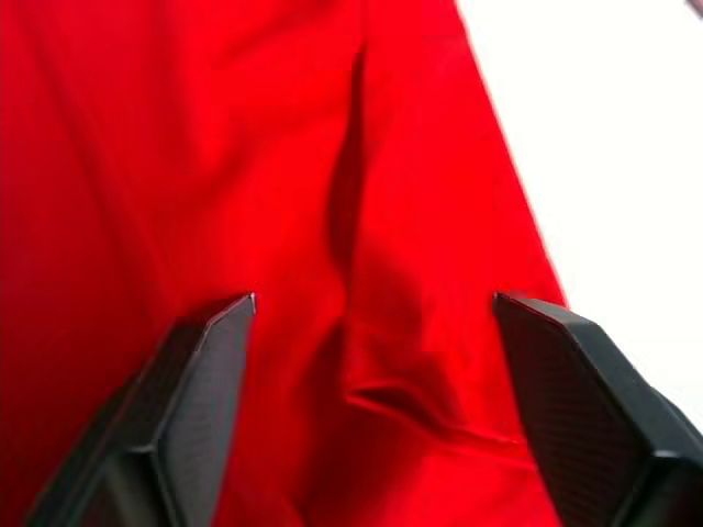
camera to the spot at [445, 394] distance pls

The spot at [445, 394] sits about 4.1 inches away.

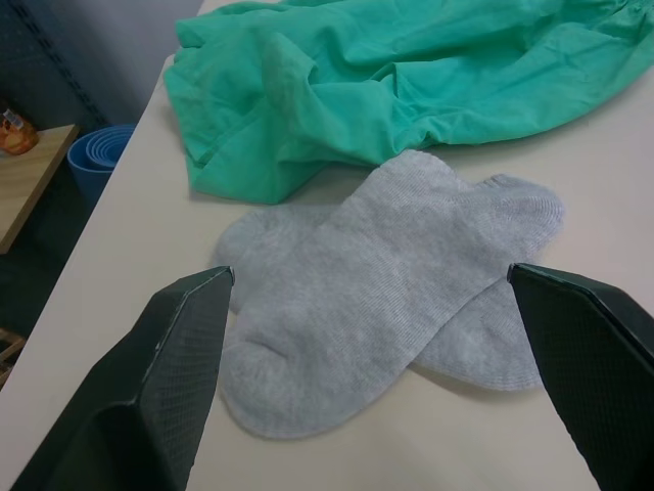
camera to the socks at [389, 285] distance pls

The socks at [389, 285] sits about 7.0 inches away.

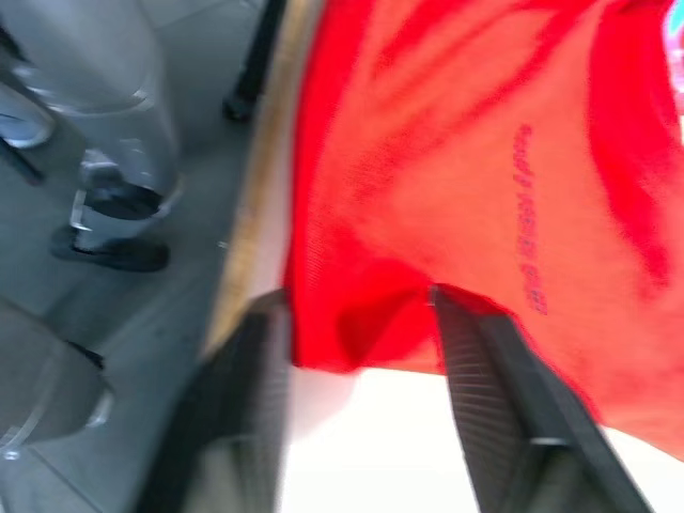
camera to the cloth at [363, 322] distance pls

The cloth at [363, 322] sits about 4.0 inches away.

